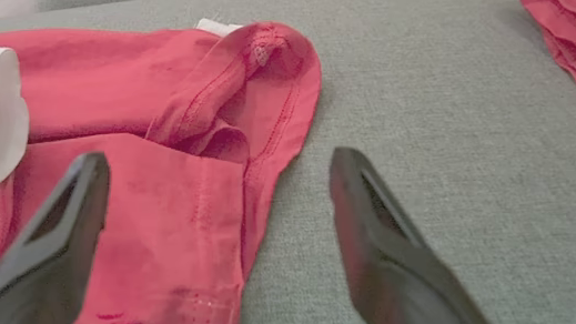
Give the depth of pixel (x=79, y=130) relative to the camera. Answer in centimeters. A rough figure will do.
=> approximately 24 centimeters
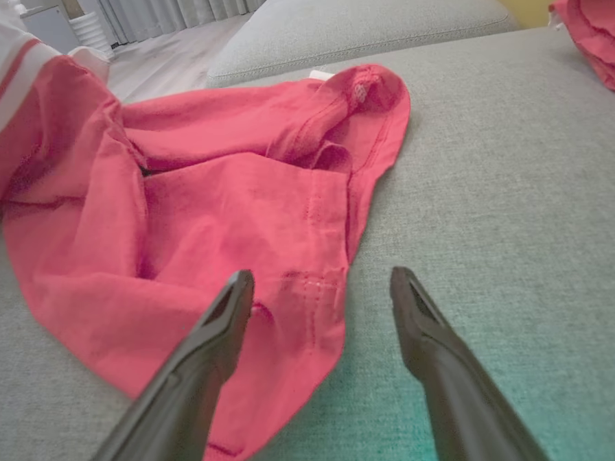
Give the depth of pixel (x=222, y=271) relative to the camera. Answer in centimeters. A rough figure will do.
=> approximately 15 centimeters
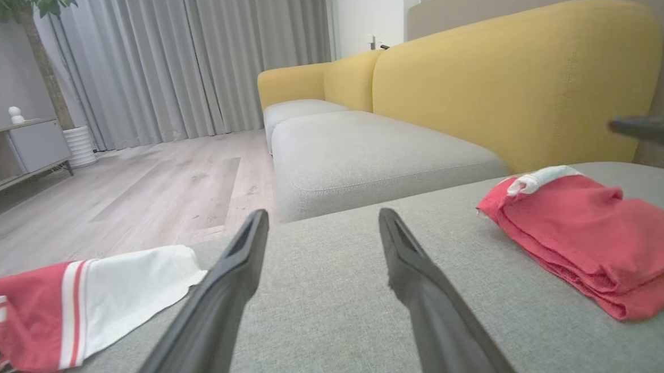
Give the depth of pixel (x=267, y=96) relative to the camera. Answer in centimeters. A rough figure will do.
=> approximately 284 centimeters
